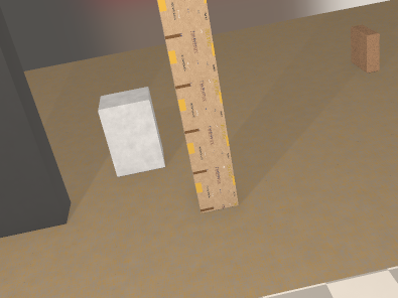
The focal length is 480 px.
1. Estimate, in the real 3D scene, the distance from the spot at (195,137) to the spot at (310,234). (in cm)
It comes to 58 cm.
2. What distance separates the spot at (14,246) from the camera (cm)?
Around 208 cm.
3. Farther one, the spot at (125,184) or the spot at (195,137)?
The spot at (125,184) is further away.
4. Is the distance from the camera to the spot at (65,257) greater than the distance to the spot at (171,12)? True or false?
True
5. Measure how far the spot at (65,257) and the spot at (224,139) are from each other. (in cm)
Best guess: 80 cm.
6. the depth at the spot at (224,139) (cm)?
Estimated at 191 cm.
